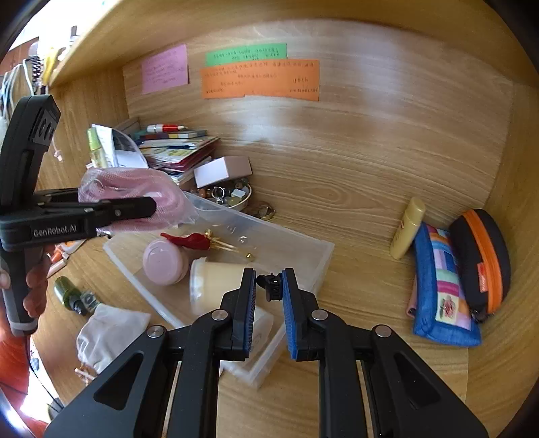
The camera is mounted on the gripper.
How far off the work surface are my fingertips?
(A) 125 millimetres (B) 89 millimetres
(A) 125 millimetres
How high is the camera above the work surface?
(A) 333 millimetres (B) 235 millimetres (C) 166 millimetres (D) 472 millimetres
(B) 235 millimetres
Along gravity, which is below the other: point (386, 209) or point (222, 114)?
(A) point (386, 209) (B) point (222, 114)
(A) point (386, 209)
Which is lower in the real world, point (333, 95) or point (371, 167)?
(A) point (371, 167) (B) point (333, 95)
(A) point (371, 167)
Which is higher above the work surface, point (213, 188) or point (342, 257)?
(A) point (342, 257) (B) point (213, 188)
(B) point (213, 188)
